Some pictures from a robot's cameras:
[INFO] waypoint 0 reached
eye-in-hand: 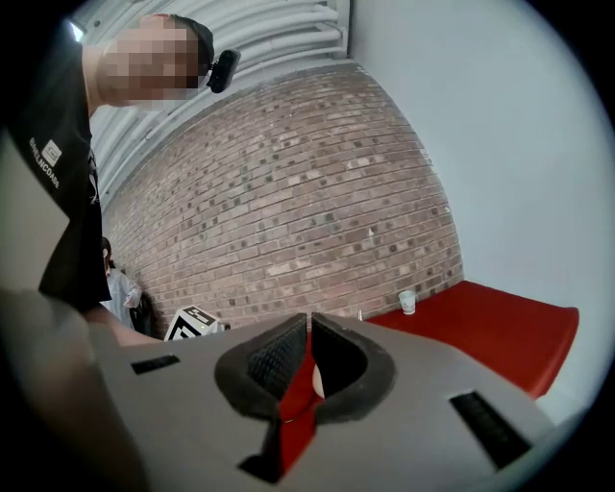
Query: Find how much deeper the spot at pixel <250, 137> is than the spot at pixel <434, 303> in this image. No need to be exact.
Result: 0.23 metres
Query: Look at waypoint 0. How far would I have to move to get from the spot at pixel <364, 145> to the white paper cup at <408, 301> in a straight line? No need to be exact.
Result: 0.81 metres
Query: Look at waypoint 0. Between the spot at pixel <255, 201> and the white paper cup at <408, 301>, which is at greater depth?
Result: the spot at pixel <255, 201>
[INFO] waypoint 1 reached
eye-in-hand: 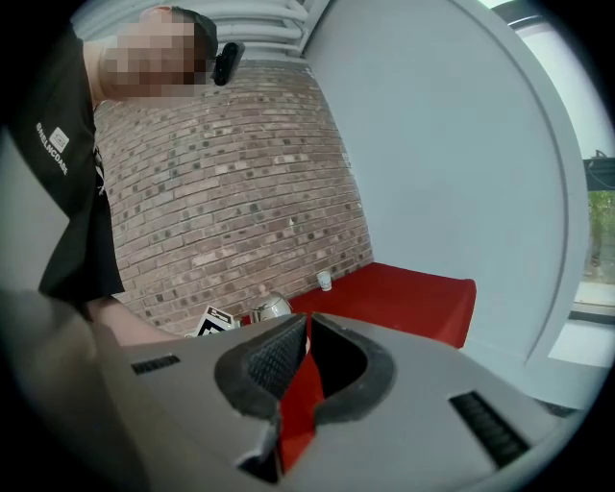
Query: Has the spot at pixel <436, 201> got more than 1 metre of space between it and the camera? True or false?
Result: false
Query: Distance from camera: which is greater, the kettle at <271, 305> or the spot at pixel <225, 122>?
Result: the spot at pixel <225, 122>
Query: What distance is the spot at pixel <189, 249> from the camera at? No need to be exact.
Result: 0.59 metres
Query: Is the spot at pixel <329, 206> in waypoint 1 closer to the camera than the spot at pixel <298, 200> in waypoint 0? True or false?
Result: false
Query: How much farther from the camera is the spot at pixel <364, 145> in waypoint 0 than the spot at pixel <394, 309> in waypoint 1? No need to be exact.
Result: 0.22 metres
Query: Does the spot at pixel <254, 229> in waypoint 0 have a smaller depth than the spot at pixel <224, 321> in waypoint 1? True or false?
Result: false
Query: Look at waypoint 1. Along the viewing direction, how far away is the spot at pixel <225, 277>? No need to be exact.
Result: 0.66 metres
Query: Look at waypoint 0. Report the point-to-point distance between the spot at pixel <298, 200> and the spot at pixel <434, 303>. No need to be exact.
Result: 0.82 metres
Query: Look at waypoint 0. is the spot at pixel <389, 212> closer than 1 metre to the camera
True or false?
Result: true
